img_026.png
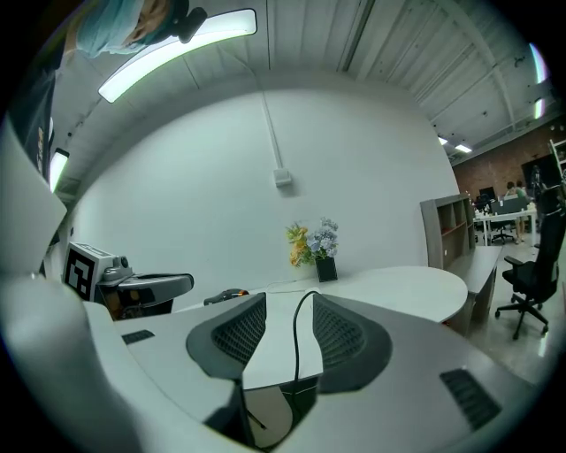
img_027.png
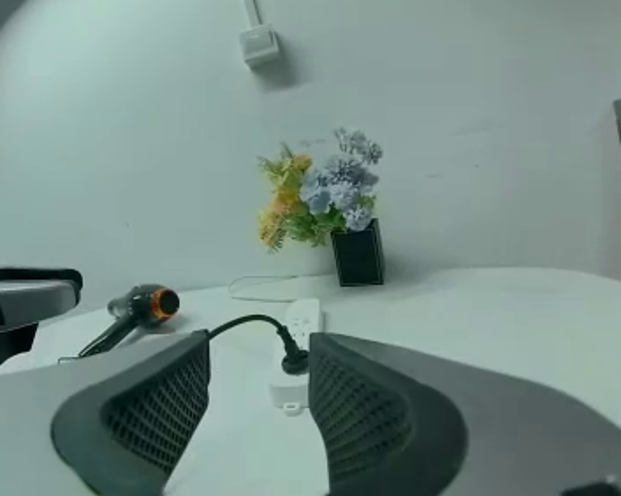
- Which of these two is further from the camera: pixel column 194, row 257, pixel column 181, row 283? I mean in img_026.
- Pixel column 194, row 257.
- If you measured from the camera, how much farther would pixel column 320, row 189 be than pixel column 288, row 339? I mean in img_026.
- 491 mm.
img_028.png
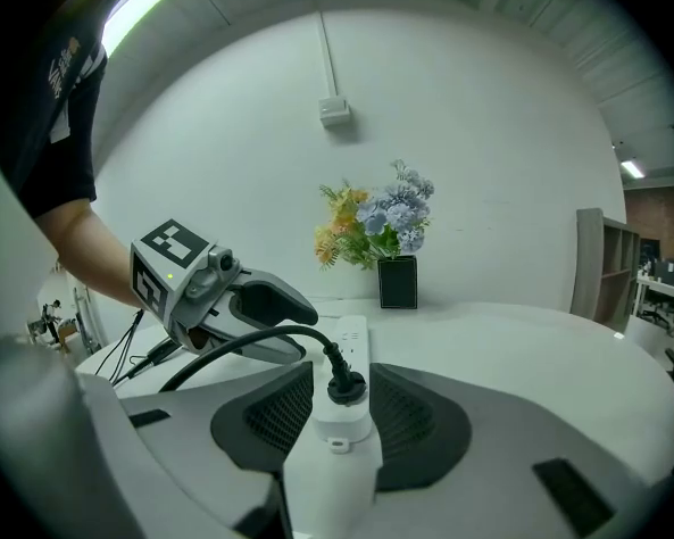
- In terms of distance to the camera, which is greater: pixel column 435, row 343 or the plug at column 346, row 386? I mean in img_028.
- Pixel column 435, row 343.
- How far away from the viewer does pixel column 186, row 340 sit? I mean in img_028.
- 130 mm.
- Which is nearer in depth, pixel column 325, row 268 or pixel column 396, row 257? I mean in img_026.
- Pixel column 325, row 268.
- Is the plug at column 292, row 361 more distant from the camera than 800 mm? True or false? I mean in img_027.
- False.
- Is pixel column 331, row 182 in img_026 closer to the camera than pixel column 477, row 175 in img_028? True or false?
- False.
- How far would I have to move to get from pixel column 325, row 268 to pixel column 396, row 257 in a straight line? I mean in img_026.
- 610 mm.
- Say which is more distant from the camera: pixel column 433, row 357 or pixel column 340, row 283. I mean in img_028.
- Pixel column 340, row 283.
